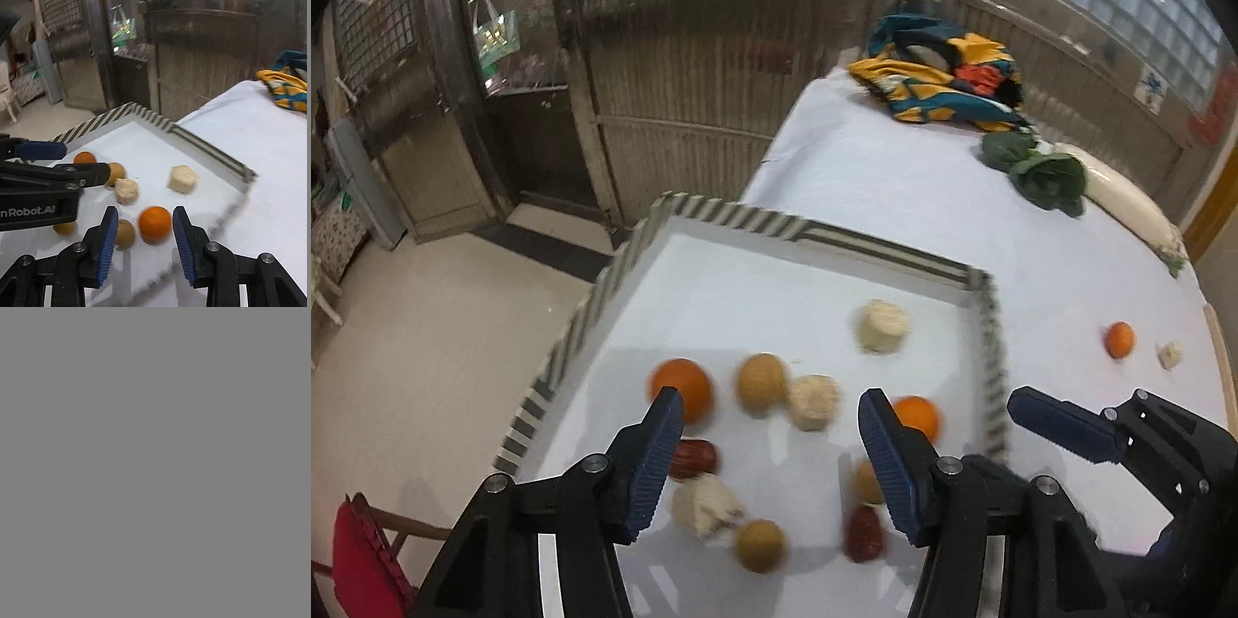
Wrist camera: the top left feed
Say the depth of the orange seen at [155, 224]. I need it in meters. about 0.148 m
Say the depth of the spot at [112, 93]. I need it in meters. about 1.873 m
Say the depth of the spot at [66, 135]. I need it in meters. about 0.245 m
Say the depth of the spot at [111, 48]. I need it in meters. about 1.599 m
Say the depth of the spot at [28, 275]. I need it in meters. about 0.049 m
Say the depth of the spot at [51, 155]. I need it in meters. about 0.165 m
